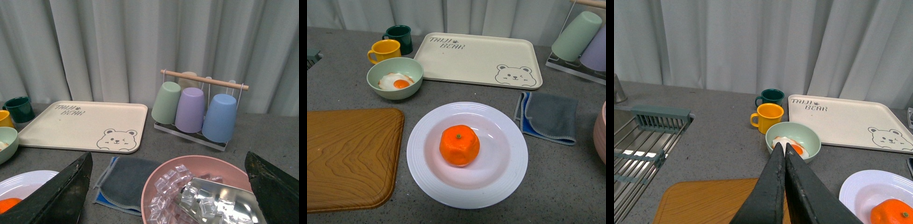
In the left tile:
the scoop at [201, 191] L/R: right
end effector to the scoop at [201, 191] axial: 0.130 metres
